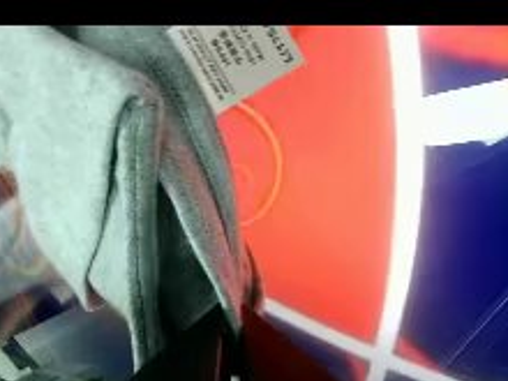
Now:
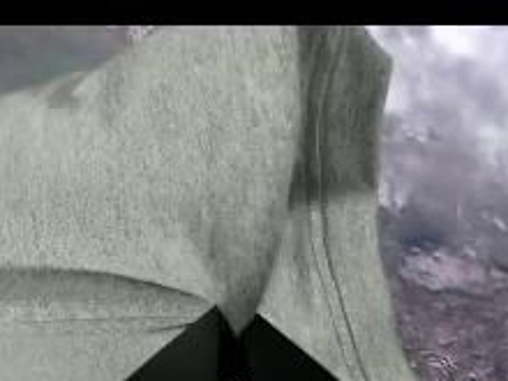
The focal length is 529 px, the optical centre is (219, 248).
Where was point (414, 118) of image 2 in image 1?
out of view
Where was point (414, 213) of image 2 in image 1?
out of view
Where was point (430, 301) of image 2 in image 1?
out of view
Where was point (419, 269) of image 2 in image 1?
out of view
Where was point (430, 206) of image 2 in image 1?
out of view
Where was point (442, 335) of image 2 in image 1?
out of view
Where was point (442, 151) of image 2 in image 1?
out of view
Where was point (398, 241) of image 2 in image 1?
out of view
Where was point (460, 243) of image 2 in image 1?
out of view
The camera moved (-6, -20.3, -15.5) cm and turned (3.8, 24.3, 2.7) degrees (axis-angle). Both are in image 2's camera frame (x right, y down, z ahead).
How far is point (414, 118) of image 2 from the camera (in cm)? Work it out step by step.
In image 1: out of view, so can't triangulate
Depth by eye ≈ 22.2 cm
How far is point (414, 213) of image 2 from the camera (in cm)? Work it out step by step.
In image 1: out of view, so can't triangulate
Depth by eye ≈ 23.3 cm
